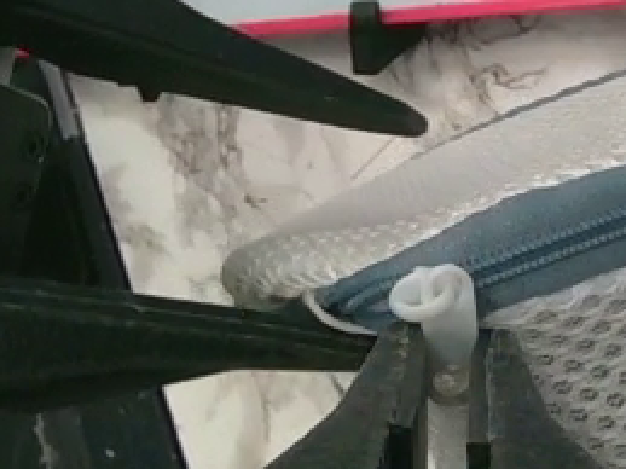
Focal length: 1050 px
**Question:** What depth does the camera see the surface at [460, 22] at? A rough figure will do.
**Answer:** 18 inches.

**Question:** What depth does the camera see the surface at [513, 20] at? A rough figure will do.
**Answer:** 17 inches.

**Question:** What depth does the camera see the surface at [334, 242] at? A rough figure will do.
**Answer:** 6 inches.

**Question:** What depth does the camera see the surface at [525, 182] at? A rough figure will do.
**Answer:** 6 inches.

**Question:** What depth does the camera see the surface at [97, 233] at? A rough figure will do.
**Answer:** 22 inches.

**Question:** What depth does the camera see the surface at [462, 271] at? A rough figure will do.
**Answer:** 5 inches.

